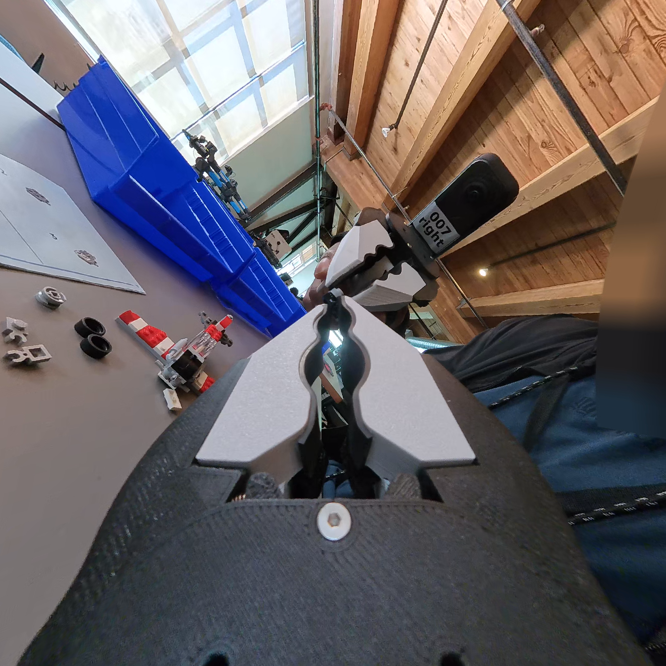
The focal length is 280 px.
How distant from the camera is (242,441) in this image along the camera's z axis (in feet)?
0.224

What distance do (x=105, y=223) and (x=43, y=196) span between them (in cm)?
7.4

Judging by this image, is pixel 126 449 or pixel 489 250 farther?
pixel 489 250

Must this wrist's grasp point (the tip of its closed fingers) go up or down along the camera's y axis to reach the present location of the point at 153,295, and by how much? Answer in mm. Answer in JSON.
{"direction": "up", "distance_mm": 22}

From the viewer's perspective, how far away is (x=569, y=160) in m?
2.135

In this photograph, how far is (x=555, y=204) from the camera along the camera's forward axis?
2.765 metres

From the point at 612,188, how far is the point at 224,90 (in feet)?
13.012

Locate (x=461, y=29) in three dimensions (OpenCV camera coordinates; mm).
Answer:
(1137, -2691, 2478)

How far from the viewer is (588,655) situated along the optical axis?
1.46 inches

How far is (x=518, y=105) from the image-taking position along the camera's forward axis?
8.121 feet

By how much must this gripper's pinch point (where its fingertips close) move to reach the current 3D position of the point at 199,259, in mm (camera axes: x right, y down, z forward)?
(-204, -96, 273)

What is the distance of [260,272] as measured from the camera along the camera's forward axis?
742mm

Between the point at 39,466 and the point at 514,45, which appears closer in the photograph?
the point at 39,466

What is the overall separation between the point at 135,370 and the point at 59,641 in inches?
6.96

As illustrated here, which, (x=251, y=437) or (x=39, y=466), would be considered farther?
(x=39, y=466)

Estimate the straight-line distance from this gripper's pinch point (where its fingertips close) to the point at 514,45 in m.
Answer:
3.391

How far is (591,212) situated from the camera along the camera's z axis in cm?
253.0

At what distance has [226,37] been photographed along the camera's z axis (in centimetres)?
274.3

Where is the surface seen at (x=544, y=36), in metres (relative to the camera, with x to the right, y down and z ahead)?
(1.539, -2.161, 2.037)

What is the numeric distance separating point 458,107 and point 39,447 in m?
3.687

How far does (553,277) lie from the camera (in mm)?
3358

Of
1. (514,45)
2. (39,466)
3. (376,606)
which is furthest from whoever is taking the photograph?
(514,45)

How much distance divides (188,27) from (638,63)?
343.4cm

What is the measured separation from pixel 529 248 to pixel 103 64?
4.071 m

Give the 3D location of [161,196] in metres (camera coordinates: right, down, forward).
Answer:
(-0.358, -0.284, 0.582)

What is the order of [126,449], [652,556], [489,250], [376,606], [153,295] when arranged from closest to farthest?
[376,606] → [126,449] → [652,556] → [153,295] → [489,250]

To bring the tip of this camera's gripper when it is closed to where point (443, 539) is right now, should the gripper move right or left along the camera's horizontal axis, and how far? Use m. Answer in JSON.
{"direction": "right", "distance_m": 0.019}
